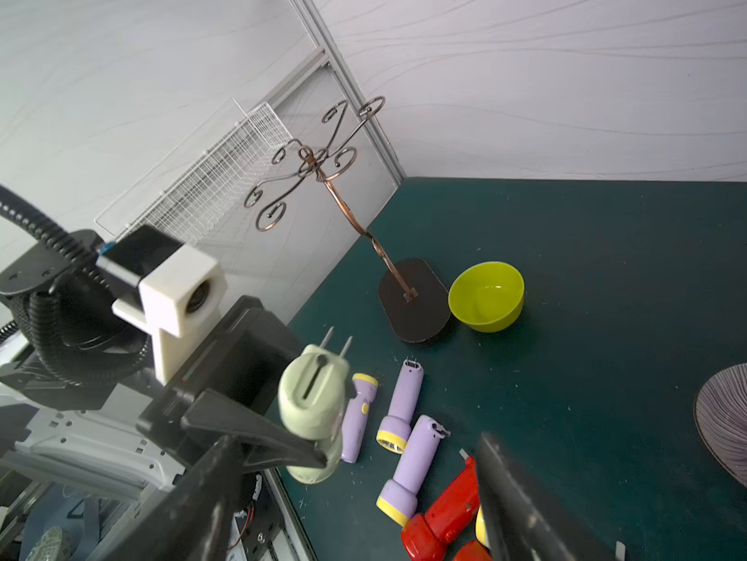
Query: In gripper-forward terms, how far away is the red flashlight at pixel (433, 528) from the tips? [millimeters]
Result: Around 133 mm.
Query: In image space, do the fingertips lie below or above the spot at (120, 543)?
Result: Above.
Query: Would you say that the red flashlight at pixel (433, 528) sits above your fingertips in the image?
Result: No.
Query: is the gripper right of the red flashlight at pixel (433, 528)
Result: No.
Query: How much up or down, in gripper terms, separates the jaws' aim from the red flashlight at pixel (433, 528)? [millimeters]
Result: 307 mm down.
